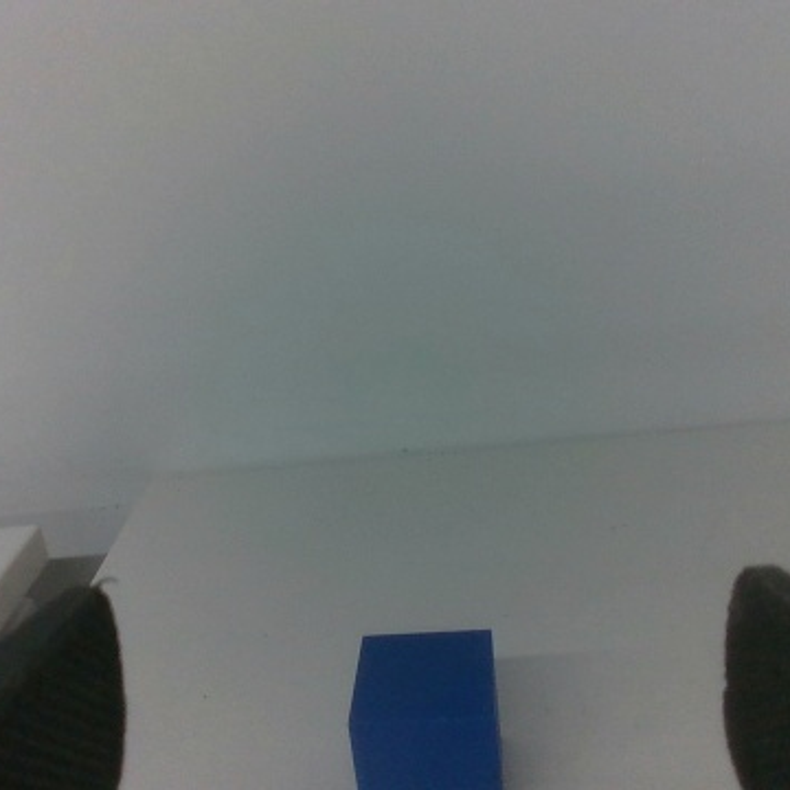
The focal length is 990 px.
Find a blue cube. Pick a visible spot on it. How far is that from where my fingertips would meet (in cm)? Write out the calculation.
Where the fingertips would meet: at (422, 654), depth ≈ 11.9 cm
Blue cube: at (422, 725), depth ≈ 33.7 cm
Forward = object depth − fingertip depth = 33.7 − 11.9 = 21.8 cm
Right of the fingertips ≈ 0.7 cm
Down from the fingertips ≈ 8.0 cm
Distance = √(forward² + right² + down²) = √(21.8² + 0.7² + 8.0²) = 23.2 cm
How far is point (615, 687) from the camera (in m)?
0.417
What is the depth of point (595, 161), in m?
0.574
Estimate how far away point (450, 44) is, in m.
0.552
